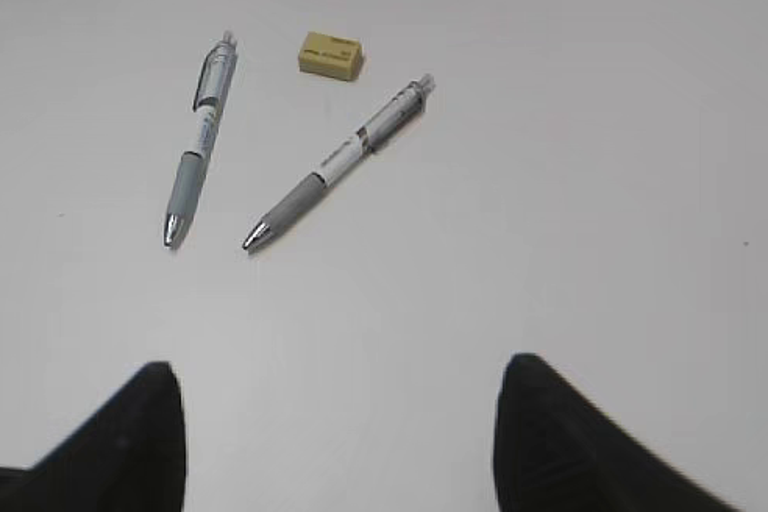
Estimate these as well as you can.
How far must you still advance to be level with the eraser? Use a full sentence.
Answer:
The gripper's remaining advance to be level with the eraser is 34.2 centimetres.
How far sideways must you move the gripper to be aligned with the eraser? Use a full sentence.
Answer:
The lateral offset of the eraser from the gripper fingertips is 0.2 centimetres to the left.
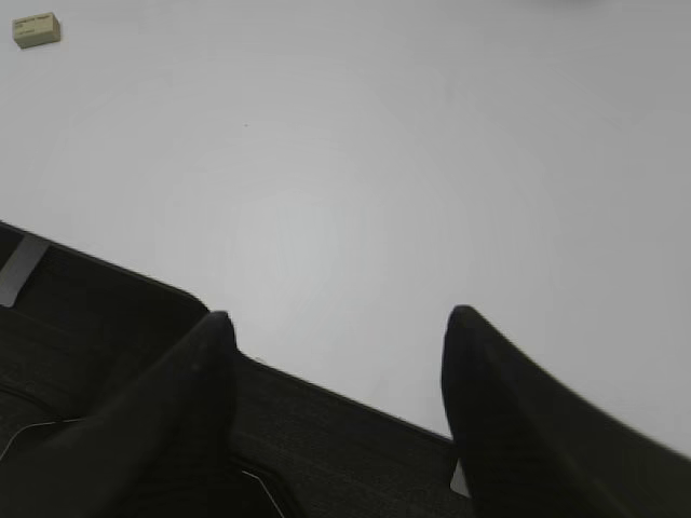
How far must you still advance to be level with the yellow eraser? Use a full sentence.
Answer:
The gripper's remaining advance to be level with the yellow eraser is 34.9 centimetres.
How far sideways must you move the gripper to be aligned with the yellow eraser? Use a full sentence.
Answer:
The lateral offset of the yellow eraser from the gripper fingertips is 22.7 centimetres to the left.
